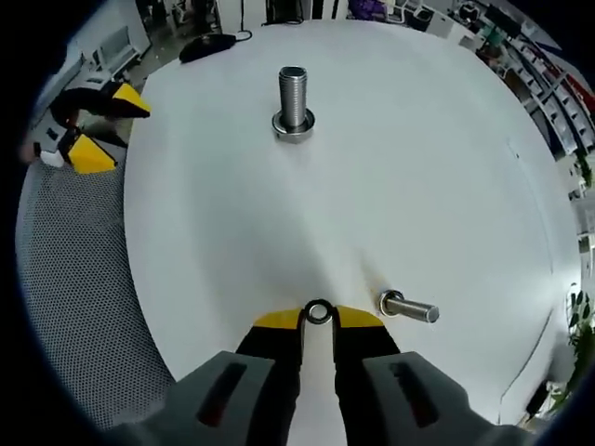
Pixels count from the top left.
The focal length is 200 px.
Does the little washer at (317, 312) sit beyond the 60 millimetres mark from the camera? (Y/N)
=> Y
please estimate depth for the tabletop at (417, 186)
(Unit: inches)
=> About 6.4 inches from the camera.
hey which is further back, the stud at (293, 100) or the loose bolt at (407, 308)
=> Probably the stud.
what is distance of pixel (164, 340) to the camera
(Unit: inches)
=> 4.5 inches from the camera.
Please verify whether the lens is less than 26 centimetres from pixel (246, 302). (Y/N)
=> Y
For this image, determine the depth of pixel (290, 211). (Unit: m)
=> It's about 0.151 metres away.
